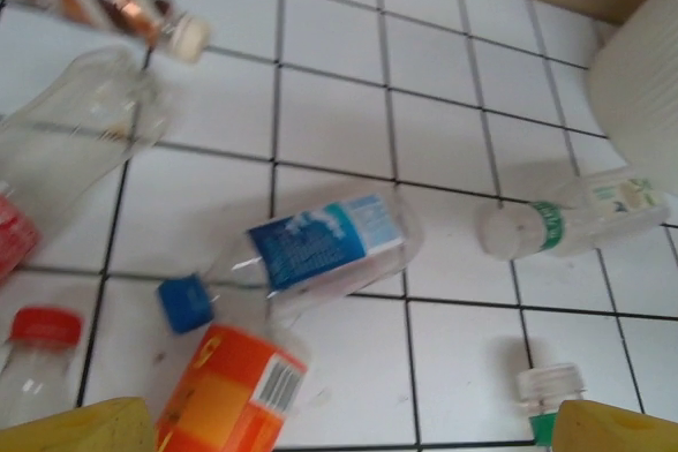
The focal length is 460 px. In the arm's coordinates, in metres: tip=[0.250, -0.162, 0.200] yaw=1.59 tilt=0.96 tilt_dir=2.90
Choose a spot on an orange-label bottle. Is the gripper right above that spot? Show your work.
Orange-label bottle: at (227, 420)
Going straight down, the gripper lands at: (249, 450)
Gap right in the picture ≈ -0.012 m
Gap up in the picture ≈ 0.012 m
Picture right, in the arm's axes = (cos(yaw), sin(yaw)) = (cos(1.59), sin(1.59)) = (-0.019, 1.000)
Picture up, in the arm's axes = (-sin(yaw), cos(yaw)) = (-1.000, -0.019)
Move = gap right * picture right + gap up * picture up = -0.012 * (-0.019, 1.000) + 0.012 * (-1.000, -0.019) = (-0.012, -0.012) m
Target = tip + move = (0.250, -0.162) + (-0.012, -0.012) = (0.238, -0.174) m
Length of the move = sqrt((-0.012)^2 + (-0.012)^2) = 0.017 m
Lined up (within 0.02 m)? 0.017 < 0.02, so yes
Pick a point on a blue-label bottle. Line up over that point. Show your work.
Blue-label bottle: at (314, 243)
Going straight down, the gripper lands at: (249, 450)
Gap right in the picture ≈ 0.026 m
Gap up in the picture ≈ 0.109 m
Picture right, in the arm's axes = (cos(yaw), sin(yaw)) = (cos(1.59), sin(1.59)) = (-0.019, 1.000)
Picture up, in the arm's axes = (-sin(yaw), cos(yaw)) = (-1.000, -0.019)
Move = gap right * picture right + gap up * picture up = 0.026 * (-0.019, 1.000) + 0.109 * (-1.000, -0.019) = (-0.109, 0.024) m
Target = tip + move = (0.250, -0.162) + (-0.109, 0.024) = (0.141, -0.138) m
Length of the move = sqrt((-0.109)^2 + 0.024^2) = 0.112 m
Already lined up (within 0.02 m)? 0.112 >= 0.02, so no
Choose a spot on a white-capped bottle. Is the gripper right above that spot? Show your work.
White-capped bottle: at (579, 212)
Going straight down, the gripper lands at: (249, 450)
Gap right in the picture ≈ 0.238 m
Gap up in the picture ≈ 0.173 m
Picture right, in the arm's axes = (cos(yaw), sin(yaw)) = (cos(1.59), sin(1.59)) = (-0.019, 1.000)
Picture up, in the arm's axes = (-sin(yaw), cos(yaw)) = (-1.000, -0.019)
Move = gap right * picture right + gap up * picture up = 0.238 * (-0.019, 1.000) + 0.173 * (-1.000, -0.019) = (-0.178, 0.235) m
Target = tip + move = (0.250, -0.162) + (-0.178, 0.235) = (0.072, 0.073) m
Length of the move = sqrt((-0.178)^2 + 0.235^2) = 0.295 m
Lined up (within 0.02 m)? 0.295 >= 0.02, so no
